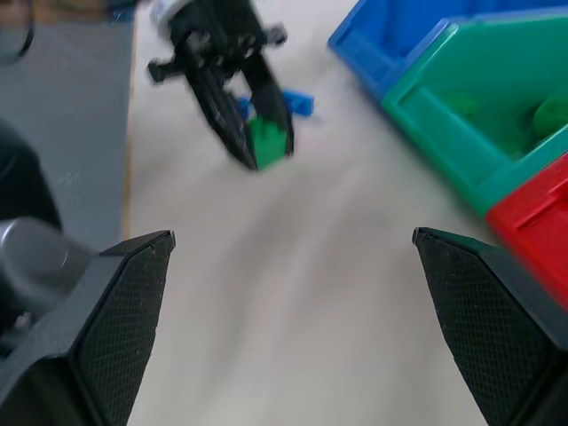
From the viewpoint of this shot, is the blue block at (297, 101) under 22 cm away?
no
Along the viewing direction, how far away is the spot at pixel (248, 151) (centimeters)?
~22.4 cm
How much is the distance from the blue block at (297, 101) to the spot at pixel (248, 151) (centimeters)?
~8.4 cm
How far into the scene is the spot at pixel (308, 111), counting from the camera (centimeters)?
~28.4 cm
